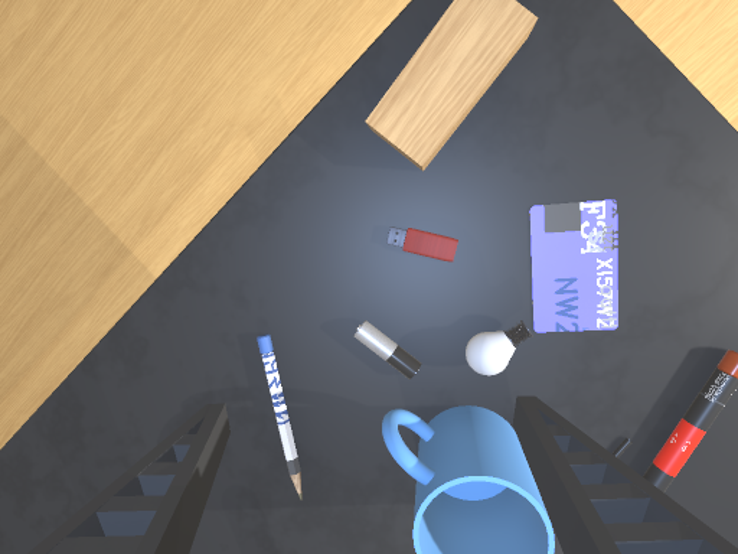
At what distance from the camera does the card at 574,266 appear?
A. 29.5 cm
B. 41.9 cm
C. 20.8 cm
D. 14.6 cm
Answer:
A
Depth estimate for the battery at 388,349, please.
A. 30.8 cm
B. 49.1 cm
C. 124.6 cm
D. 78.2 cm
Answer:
A
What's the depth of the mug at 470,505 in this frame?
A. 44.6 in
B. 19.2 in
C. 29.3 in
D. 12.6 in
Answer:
D
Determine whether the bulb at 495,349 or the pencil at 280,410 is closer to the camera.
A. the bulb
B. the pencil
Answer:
A
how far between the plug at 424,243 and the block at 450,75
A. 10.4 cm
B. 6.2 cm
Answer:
A
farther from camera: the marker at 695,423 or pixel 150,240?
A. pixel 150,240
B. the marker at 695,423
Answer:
A
